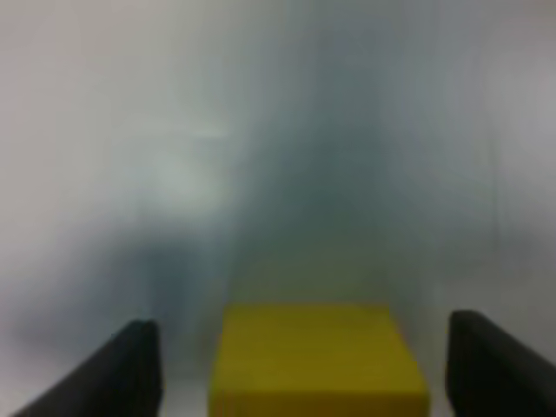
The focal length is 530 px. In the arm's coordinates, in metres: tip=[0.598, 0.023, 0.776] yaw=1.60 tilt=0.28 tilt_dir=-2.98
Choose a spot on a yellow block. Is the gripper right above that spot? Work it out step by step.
Yellow block: at (317, 360)
Spot straight below the gripper: (290, 340)
Error right in the image ~ 0.004 m
Error up in the image ~ 0.002 m
Image right, in the arm's axes = (cos(yaw), sin(yaw)) = (cos(1.60), sin(1.60)) = (-0.029, 1.000)
Image up, in the arm's axes = (-sin(yaw), cos(yaw)) = (-1.000, -0.029)
Move = error right * image right + error up * image up = 0.004 * (-0.029, 1.000) + 0.002 * (-1.000, -0.029) = (-0.002, 0.004) m
New position = tip + move = (0.598, 0.023) + (-0.002, 0.004) = (0.596, 0.027) m
Length of the move = sqrt((-0.002)**2 + 0.004**2) = 0.004 m
Lined up (within 0.02 m)? 0.004 < 0.02, so yes
